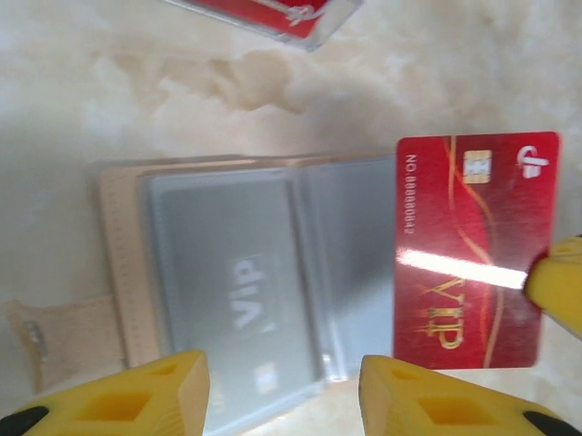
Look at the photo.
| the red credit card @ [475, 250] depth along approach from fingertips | 4.6 centimetres |
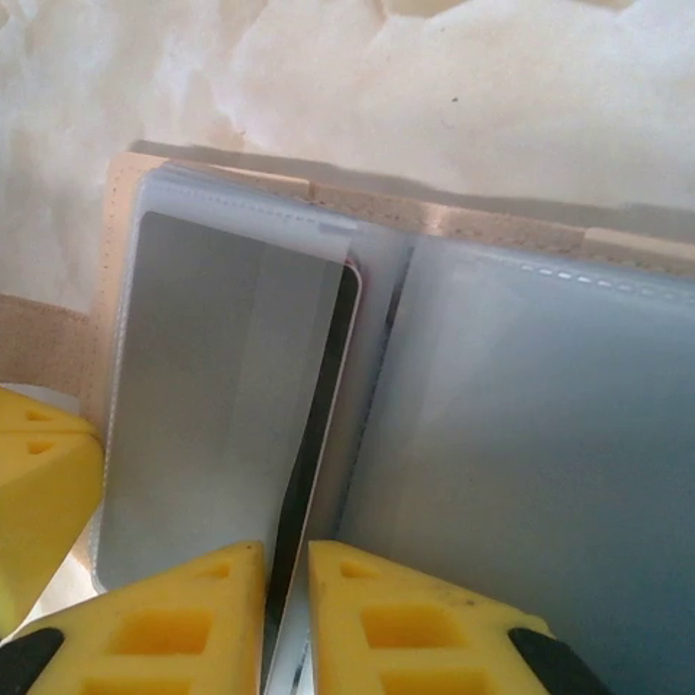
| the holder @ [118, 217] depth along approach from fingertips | 6.8 centimetres |
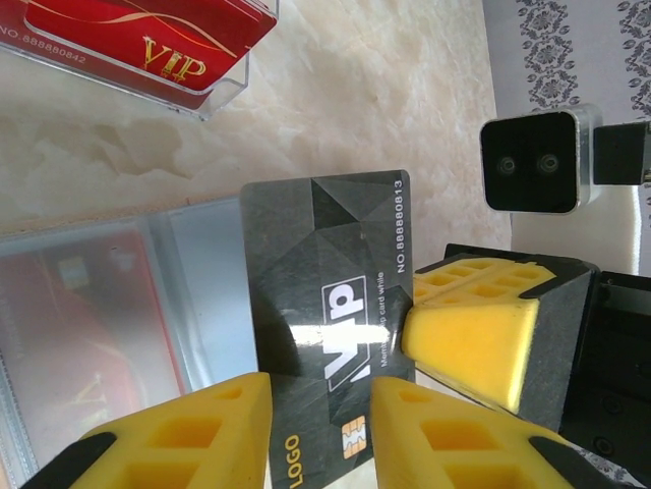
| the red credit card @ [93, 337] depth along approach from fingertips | 4.6 centimetres |
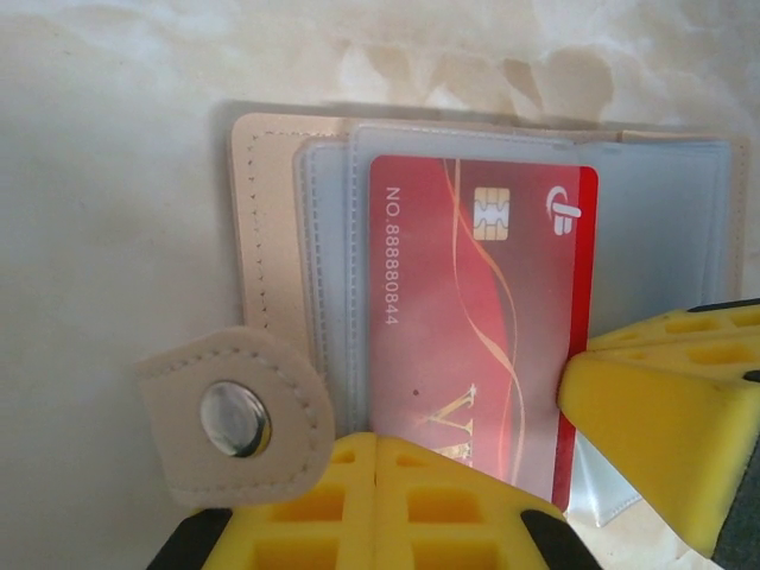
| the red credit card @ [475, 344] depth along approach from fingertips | 1.6 centimetres |
